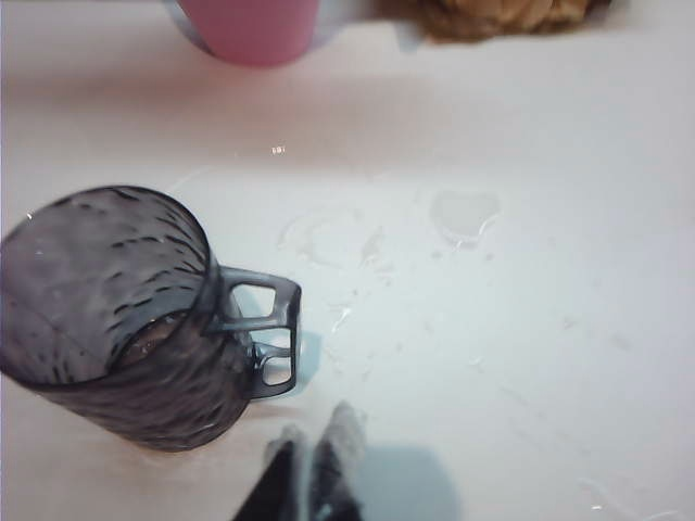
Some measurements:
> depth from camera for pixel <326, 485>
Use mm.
Maybe 82mm.
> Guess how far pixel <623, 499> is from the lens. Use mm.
About 214mm.
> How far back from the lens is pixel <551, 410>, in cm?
23.4cm or so.
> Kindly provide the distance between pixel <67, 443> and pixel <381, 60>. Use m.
0.311m or so.
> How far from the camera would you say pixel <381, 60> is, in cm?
It's about 36.8cm away.
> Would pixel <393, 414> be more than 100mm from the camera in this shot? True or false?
true
